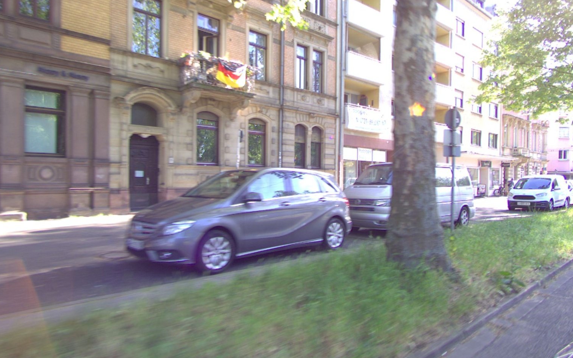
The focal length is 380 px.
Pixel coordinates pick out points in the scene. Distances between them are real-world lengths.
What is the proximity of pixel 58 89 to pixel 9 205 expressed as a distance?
3674 mm

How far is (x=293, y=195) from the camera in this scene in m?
6.49

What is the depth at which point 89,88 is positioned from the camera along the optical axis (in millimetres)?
11448

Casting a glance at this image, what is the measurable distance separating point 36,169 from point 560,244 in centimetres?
1353

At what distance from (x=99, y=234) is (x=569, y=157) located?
66180 mm

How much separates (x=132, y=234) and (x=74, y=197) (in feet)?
23.8

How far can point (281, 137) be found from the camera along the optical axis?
682 inches

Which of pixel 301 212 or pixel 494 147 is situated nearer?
pixel 301 212

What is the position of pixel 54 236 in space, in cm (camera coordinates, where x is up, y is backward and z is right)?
(-126, -808, -525)

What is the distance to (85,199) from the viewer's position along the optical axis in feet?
37.6

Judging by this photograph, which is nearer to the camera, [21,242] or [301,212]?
[301,212]

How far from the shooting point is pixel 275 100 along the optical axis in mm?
17057

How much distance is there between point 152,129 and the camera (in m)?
13.0

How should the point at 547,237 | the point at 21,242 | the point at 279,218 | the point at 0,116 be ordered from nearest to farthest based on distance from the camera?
1. the point at 279,218
2. the point at 21,242
3. the point at 547,237
4. the point at 0,116

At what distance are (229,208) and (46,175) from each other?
8387mm

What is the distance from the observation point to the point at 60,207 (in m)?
11.1

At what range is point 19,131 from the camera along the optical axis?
10.2 metres

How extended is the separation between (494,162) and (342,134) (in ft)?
73.3

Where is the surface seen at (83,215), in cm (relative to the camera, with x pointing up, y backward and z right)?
(-111, -1125, -636)

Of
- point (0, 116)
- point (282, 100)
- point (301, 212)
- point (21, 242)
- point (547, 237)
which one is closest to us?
point (301, 212)

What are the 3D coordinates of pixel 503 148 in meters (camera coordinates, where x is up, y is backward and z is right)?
(2.78, -37.73, 20.49)

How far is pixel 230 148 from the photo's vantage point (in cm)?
1543
